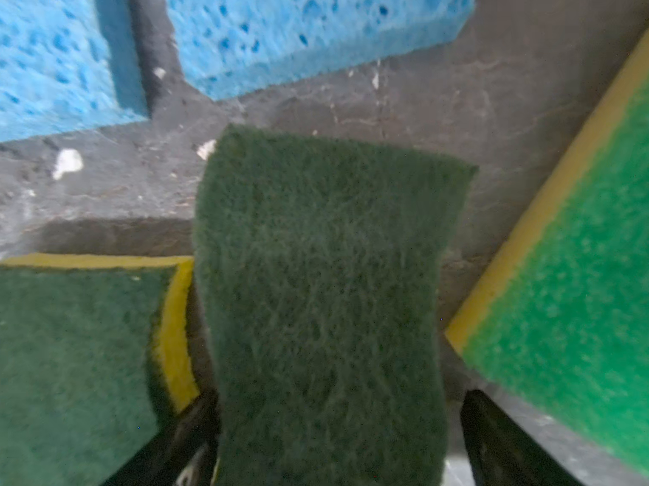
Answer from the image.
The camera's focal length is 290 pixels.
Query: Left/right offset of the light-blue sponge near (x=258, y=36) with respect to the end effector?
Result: left 21 millimeters
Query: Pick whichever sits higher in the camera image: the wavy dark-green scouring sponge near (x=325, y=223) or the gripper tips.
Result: the wavy dark-green scouring sponge near (x=325, y=223)
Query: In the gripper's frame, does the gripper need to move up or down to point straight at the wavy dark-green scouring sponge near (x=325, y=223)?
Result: up
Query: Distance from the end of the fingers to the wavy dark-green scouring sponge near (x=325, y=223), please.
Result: 58 millimeters
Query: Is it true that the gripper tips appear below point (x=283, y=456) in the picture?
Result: no
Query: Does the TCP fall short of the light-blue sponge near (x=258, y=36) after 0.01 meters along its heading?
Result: yes
